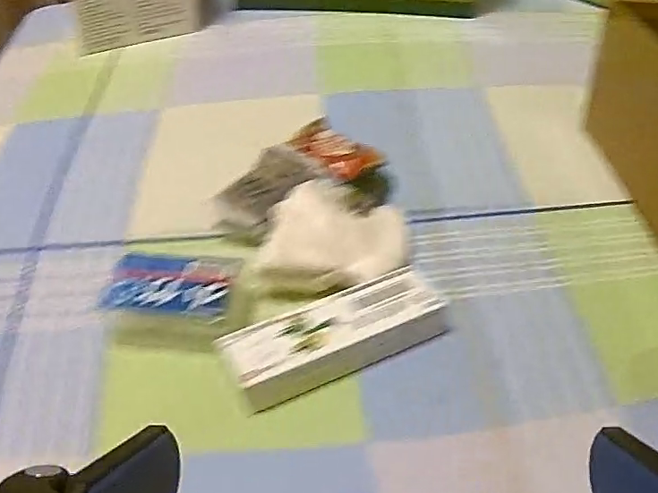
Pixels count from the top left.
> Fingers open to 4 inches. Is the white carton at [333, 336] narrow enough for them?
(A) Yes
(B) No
A
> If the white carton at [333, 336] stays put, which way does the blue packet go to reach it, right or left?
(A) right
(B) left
A
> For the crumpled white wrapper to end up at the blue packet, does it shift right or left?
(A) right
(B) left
B
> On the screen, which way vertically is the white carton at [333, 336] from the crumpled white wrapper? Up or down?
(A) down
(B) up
A
